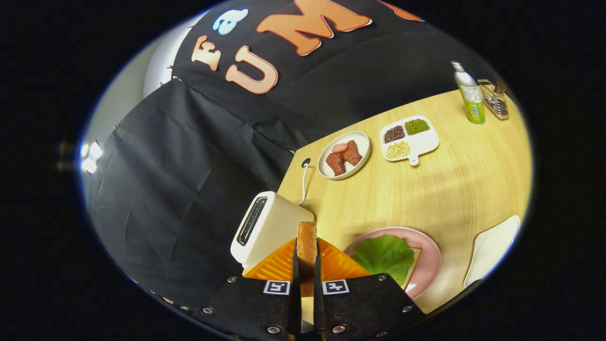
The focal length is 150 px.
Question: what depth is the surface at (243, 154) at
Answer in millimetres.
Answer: 1015 mm.

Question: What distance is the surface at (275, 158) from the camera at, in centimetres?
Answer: 111.3 cm.

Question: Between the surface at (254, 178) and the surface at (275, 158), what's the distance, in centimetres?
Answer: 22.4 cm.

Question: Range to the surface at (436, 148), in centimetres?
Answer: 26.4 cm.

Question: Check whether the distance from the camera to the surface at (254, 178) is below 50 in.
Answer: Yes.

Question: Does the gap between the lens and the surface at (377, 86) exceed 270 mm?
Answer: Yes.

